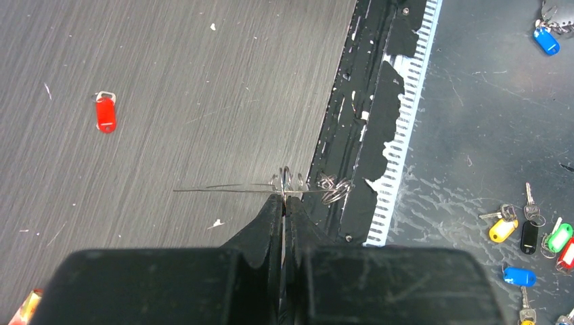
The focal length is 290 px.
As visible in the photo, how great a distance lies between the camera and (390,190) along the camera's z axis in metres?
0.411

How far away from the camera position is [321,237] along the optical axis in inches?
3.69

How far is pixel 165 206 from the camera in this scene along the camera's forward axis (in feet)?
1.277

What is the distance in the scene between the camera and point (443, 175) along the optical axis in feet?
1.375

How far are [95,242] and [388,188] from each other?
0.401m

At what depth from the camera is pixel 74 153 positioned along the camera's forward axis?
38.8cm

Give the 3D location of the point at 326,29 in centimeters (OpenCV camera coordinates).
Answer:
(5.9, -20.1, 43.4)

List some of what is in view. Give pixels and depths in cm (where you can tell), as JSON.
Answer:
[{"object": "keyring", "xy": [285, 181]}, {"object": "black strip", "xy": [369, 115], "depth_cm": 42.1}]

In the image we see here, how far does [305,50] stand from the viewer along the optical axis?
0.428 metres

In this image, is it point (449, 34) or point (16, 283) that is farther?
point (449, 34)

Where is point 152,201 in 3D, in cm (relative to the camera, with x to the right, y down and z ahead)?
(-17.9, 5.0, 38.9)

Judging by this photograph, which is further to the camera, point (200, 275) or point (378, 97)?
point (378, 97)

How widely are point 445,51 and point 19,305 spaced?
67.8 cm

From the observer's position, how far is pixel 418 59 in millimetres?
438

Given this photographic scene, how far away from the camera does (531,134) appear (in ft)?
1.433

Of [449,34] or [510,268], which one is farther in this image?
[449,34]

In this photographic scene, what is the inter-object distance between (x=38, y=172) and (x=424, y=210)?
52.6 centimetres

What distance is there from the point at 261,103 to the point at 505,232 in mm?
390
